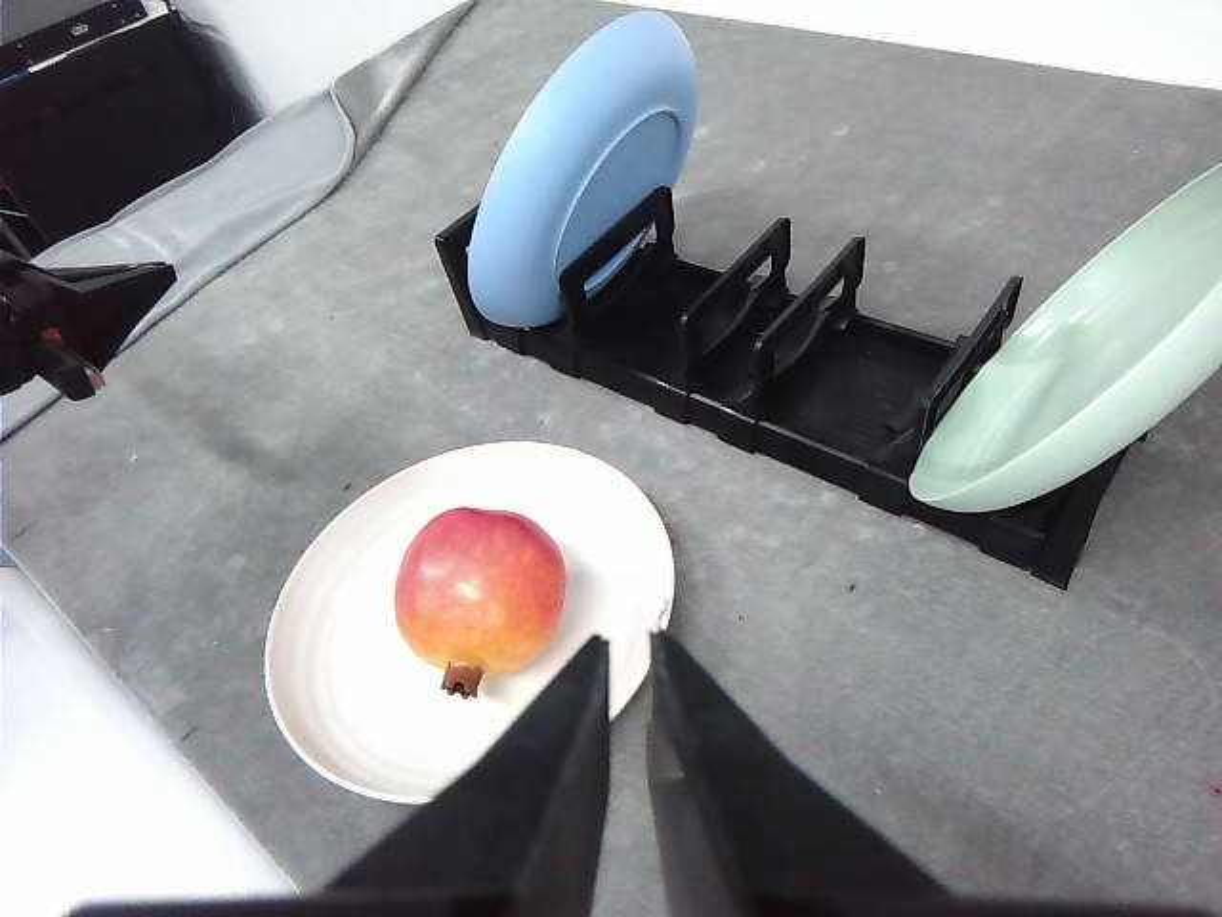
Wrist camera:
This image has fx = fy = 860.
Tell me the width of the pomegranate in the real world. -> 7.8 centimeters
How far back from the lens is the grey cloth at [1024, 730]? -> 35.7 centimeters
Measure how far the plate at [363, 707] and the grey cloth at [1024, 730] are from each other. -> 29.4 centimeters
